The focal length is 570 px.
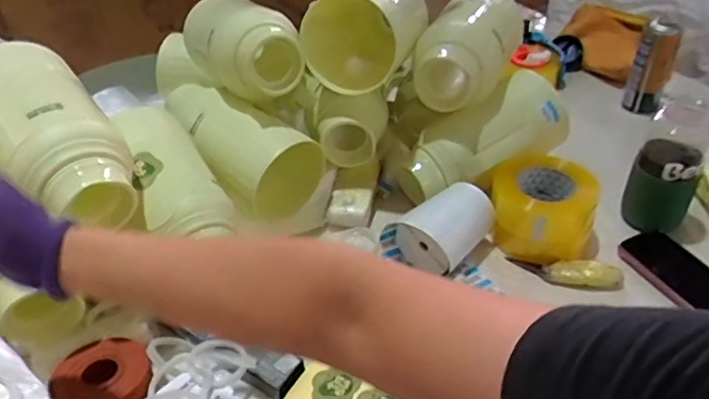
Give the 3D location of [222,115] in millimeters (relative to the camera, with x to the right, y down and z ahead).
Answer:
(-183, -117, 791)

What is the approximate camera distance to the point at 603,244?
0.783 metres

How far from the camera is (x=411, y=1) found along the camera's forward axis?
80.3 centimetres

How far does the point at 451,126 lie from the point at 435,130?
0.026 m

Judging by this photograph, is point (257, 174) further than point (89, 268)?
Yes

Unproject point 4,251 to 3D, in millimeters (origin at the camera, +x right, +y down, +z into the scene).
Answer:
(-258, 38, 421)

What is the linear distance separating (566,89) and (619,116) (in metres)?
0.137

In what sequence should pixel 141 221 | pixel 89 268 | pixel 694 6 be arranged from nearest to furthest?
pixel 89 268 → pixel 141 221 → pixel 694 6

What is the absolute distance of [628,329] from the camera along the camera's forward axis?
0.875 ft

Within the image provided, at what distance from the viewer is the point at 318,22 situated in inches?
32.61

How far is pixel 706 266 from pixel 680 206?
0.287ft

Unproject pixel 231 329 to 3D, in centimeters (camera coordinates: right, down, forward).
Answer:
(-8.9, 9.4, 41.2)

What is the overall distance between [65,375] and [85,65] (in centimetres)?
191.6

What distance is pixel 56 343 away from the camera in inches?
25.35

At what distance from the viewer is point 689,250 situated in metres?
0.756

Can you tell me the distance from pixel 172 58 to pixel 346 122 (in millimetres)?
359

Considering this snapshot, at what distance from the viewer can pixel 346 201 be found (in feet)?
2.740

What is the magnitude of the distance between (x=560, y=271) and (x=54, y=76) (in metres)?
0.658

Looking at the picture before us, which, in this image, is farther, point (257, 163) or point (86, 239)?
point (257, 163)

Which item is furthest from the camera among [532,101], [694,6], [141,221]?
[694,6]

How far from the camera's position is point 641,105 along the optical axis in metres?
1.038

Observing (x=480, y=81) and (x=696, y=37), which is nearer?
(x=480, y=81)

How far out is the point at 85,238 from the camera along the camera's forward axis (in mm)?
427
